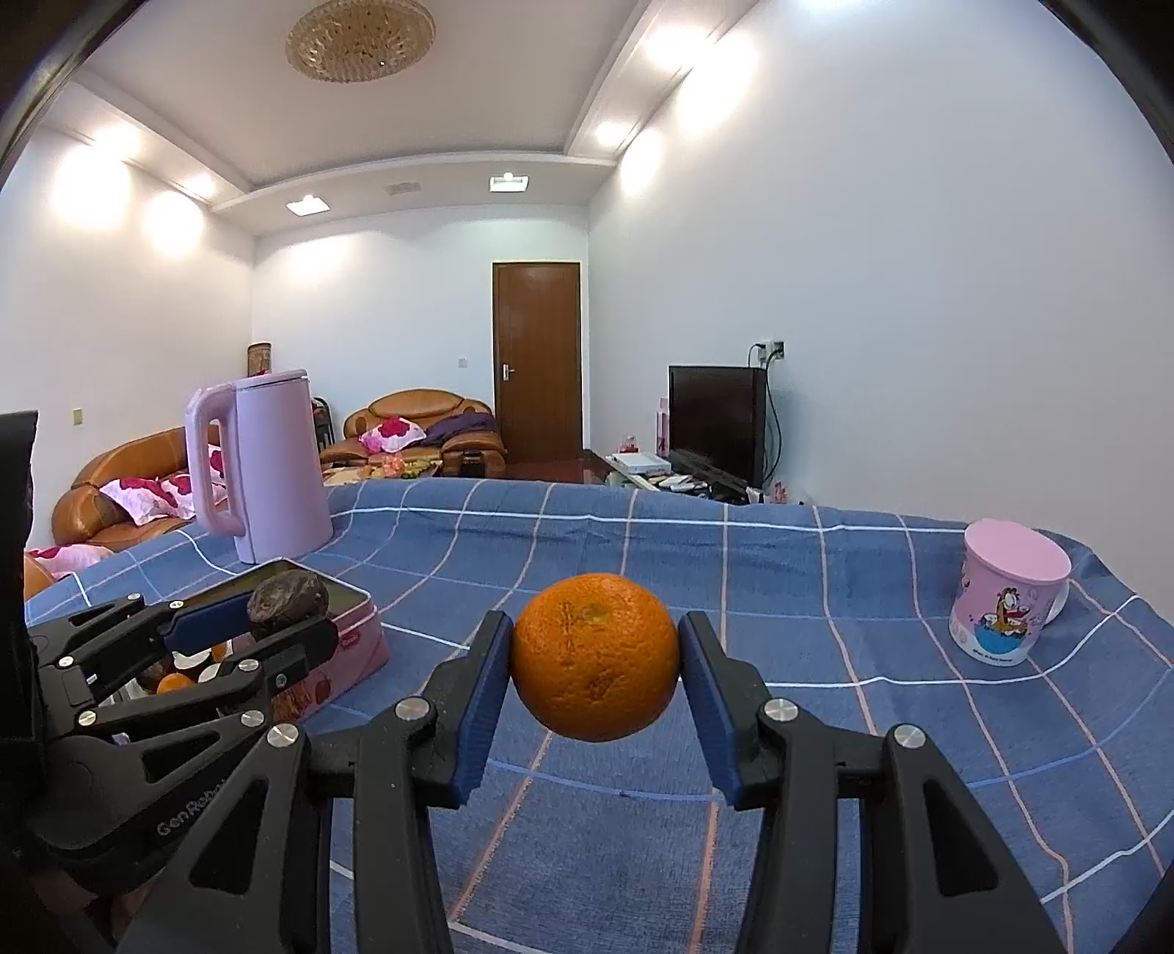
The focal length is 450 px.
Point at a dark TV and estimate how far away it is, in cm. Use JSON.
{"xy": [715, 405], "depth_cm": 178.6}
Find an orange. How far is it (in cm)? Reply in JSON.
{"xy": [593, 650], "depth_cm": 10.1}
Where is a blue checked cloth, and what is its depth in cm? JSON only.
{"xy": [580, 846], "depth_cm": 15.1}
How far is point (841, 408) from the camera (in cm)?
127.1
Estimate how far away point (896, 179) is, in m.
0.80
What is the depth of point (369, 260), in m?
3.57
